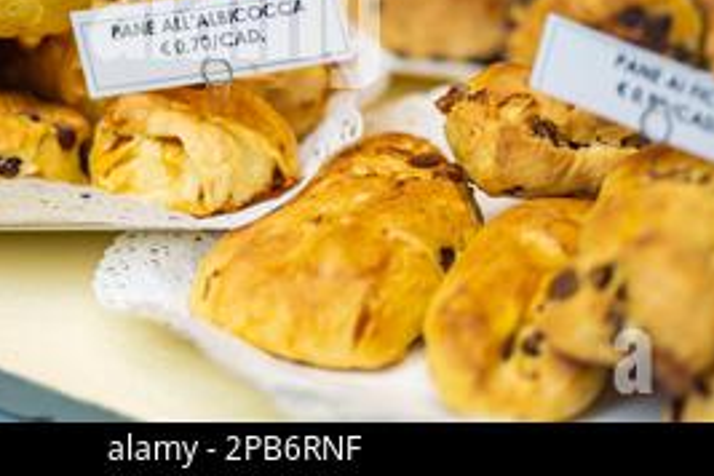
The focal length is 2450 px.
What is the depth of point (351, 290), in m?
0.769
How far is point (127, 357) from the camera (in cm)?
79.7
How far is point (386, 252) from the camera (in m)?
0.783
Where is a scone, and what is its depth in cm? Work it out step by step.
Location: (343, 258)
Edge pixels: (225, 330), (463, 183)
Size in pixels = √((463 - 225)² + (330 - 183)²) = 280 px
Physical size ≈ 9.0 cm
Depth = focal length × physical size / size in pixels = 2450 × 9.0 / 280 = 78.8 cm
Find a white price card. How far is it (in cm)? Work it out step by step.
Location: (212, 38)
Edge pixels: (81, 54), (346, 20)
Size in pixels = √((346 - 81)² + (54 - 20)²) = 267 px
Physical size ≈ 9.3 cm
Depth = focal length × physical size / size in pixels = 2450 × 9.3 / 267 = 85.3 cm
